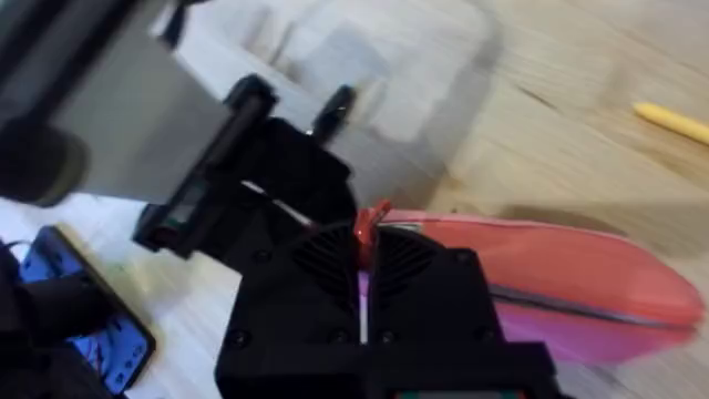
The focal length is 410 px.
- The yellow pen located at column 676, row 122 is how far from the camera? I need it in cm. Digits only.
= 25.8
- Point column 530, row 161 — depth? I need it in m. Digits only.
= 0.293
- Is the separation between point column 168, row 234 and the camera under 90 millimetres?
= no
